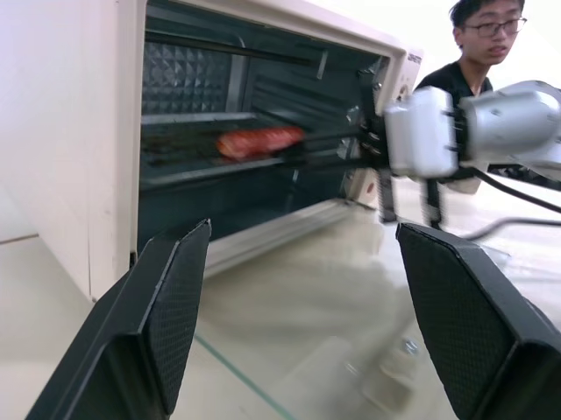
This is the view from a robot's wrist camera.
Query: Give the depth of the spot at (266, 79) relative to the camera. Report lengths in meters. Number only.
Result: 0.479
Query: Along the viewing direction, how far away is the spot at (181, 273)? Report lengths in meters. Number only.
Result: 0.073
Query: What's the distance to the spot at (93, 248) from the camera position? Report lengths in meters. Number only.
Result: 0.200
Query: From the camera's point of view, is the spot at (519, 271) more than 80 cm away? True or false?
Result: false
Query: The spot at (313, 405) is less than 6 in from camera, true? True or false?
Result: false
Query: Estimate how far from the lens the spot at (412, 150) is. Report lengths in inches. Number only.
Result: 9.1
